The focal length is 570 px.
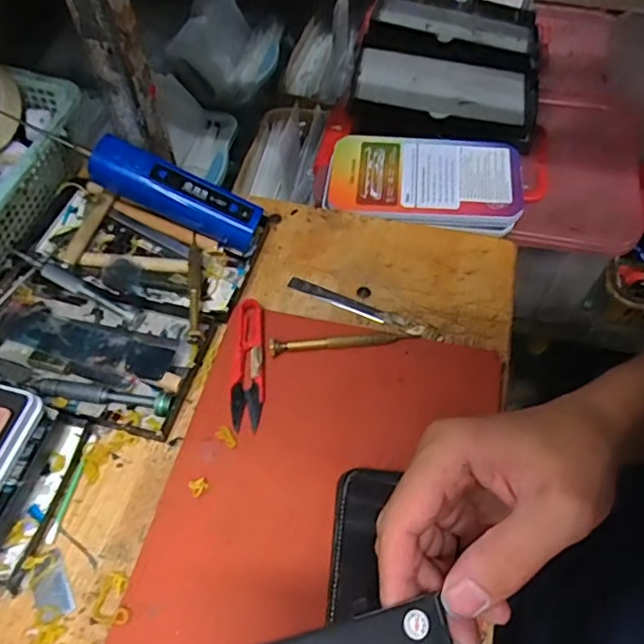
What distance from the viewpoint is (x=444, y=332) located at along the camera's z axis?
0.43 metres

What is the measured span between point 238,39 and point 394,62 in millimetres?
319

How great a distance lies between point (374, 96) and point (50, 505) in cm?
45.5

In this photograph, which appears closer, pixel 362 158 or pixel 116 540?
pixel 116 540

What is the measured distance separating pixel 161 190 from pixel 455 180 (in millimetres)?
262

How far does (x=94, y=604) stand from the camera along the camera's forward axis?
32.6cm

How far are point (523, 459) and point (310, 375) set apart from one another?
0.19 m

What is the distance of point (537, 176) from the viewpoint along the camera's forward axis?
1.801ft

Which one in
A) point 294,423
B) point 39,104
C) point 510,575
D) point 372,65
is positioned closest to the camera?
point 510,575

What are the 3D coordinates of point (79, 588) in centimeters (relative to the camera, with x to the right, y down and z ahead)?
(-14.2, 15.6, 33.1)

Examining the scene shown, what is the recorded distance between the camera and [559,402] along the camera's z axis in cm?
27.5

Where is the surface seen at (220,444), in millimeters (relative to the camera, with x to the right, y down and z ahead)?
(-67, 80, 372)

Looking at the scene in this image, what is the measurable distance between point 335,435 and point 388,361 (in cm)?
6.8

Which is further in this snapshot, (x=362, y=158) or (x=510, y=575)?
(x=362, y=158)

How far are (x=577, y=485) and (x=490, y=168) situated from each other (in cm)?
37.2

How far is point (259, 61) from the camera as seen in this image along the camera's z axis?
2.557 ft

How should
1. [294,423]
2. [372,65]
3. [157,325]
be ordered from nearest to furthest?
[294,423]
[157,325]
[372,65]

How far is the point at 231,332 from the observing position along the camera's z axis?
0.41m

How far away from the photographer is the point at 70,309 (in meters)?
0.44

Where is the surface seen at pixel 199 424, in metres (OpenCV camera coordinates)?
(-0.081, 0.069, 0.379)

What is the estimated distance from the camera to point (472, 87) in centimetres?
57.8

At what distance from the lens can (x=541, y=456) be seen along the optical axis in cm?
23.5

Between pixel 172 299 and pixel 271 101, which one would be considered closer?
pixel 172 299
